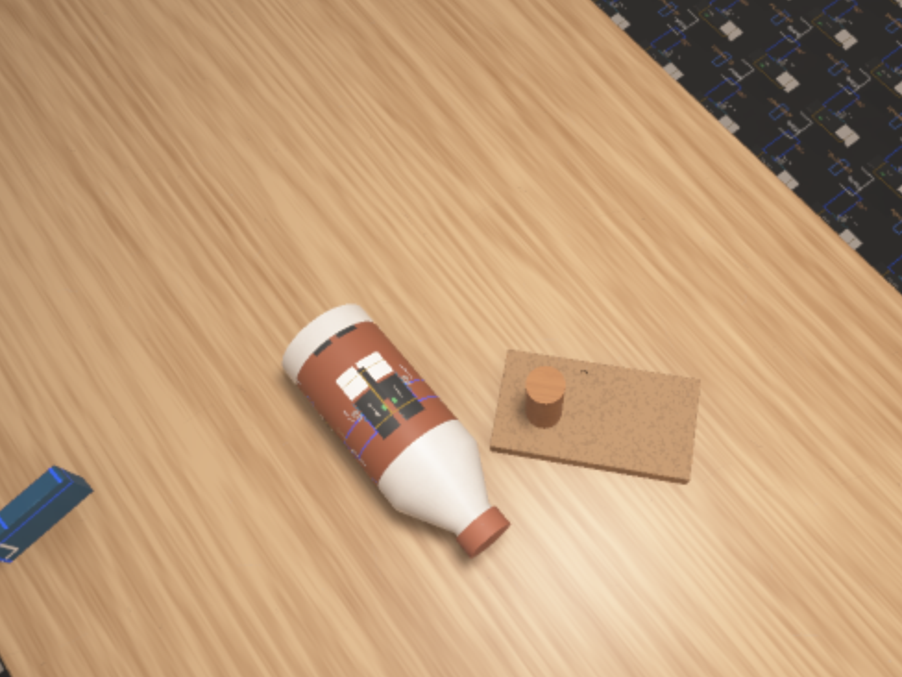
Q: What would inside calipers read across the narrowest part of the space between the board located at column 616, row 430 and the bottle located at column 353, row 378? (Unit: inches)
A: about 0.4in
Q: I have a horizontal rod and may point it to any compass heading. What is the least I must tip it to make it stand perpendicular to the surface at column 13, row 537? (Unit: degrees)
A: about 1°
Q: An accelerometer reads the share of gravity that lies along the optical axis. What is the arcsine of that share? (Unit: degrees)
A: about 69°
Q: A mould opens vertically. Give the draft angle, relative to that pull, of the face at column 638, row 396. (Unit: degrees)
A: about 90°
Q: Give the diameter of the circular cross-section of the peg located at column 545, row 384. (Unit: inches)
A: about 0.9in
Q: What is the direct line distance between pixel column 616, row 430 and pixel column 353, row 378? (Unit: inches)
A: about 6.4in
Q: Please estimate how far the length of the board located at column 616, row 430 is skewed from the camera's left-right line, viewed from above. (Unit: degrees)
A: about 11°
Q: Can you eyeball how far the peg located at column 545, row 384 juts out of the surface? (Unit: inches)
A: about 2.1in
